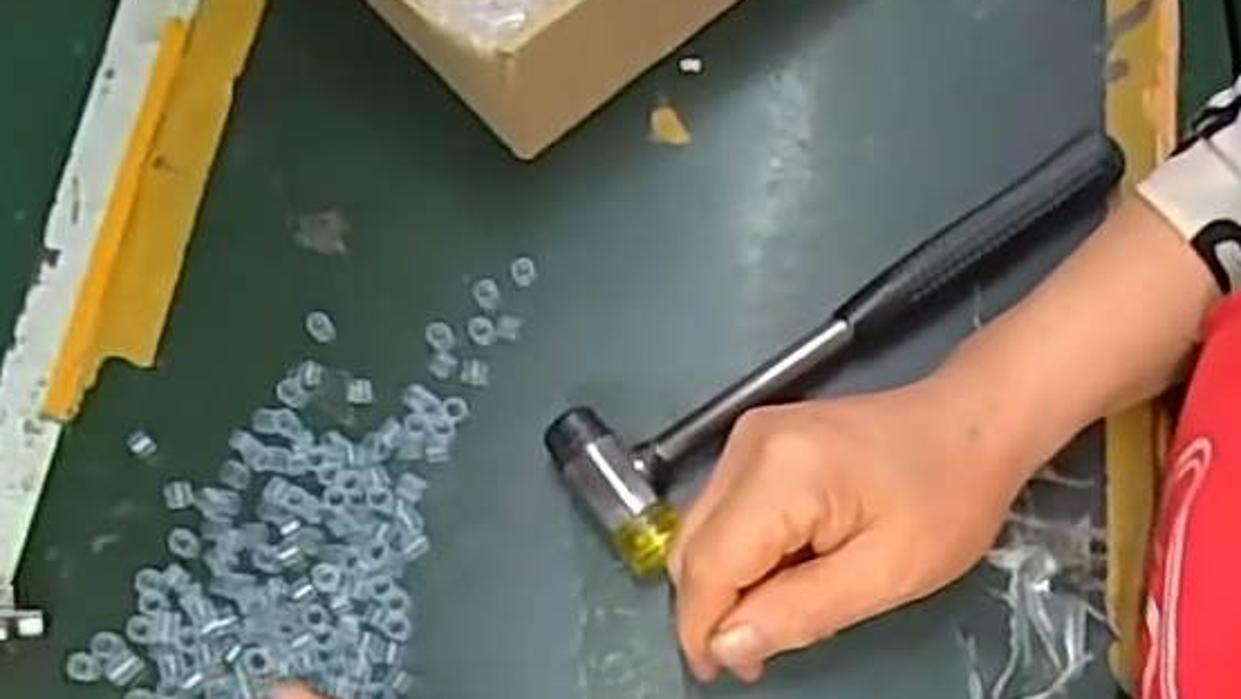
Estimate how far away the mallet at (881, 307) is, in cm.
46.3
